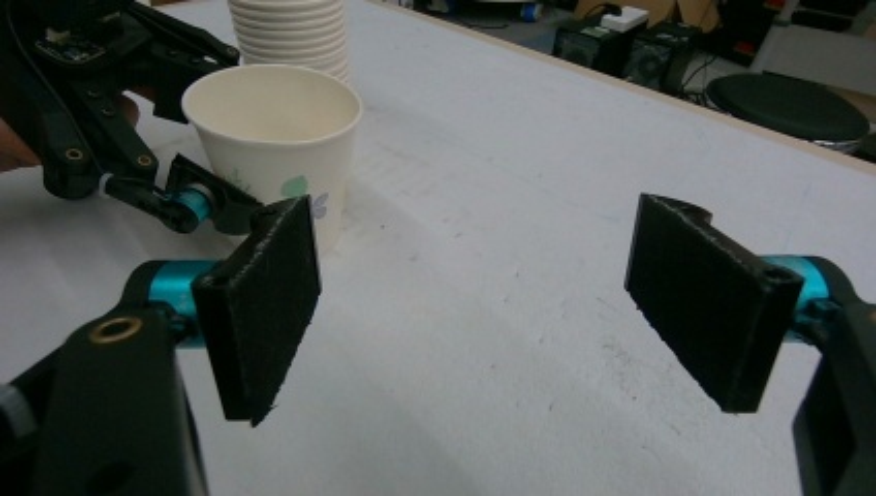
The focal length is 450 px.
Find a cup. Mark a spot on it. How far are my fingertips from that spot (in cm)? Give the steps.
Where the fingertips would meet: at (473, 273), depth ≈ 11.2 cm
Cup: at (275, 114), depth ≈ 23.0 cm
Forward = object depth - fingertip depth = 23.0 - 11.2 = 11.8 cm
Right of the fingertips ≈ -9.2 cm
Down from the fingertips ≈ -7.5 cm
Distance = √(forward² + right² + down²) = √(11.8² + (-9.2)² + (-7.5)²) = 16.7 cm
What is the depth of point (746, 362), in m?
0.076
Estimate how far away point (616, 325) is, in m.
0.217
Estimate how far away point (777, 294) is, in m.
0.071
